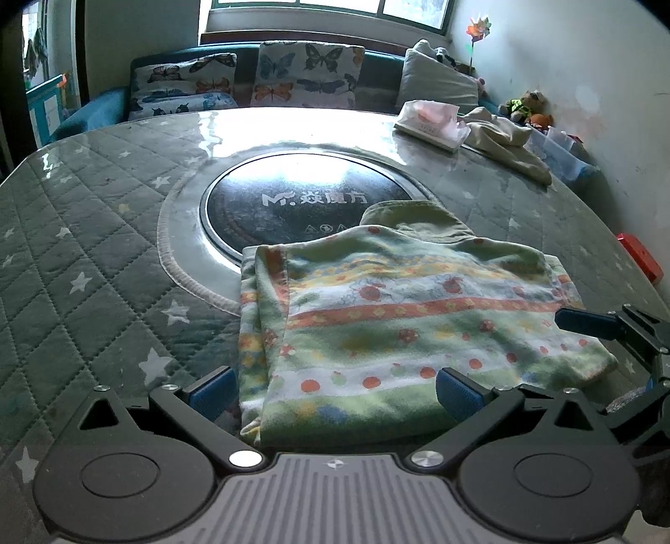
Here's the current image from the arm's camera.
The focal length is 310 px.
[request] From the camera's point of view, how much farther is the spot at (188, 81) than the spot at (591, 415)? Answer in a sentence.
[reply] The spot at (188, 81) is 119.3 cm farther back.
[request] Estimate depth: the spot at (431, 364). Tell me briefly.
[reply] Depth: 18.0 cm.
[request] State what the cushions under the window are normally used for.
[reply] Resting or leaning on
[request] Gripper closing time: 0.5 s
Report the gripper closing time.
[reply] 0.5 s
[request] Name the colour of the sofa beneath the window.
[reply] Blue-teal
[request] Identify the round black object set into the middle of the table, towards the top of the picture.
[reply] It is a round black disc that looks like a hotplate, with white lettering on it.
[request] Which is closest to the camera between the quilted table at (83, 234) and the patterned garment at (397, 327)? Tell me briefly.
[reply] The patterned garment, I think.
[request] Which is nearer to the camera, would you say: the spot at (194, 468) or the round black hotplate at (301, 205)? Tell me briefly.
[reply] Looks like the spot at (194, 468).
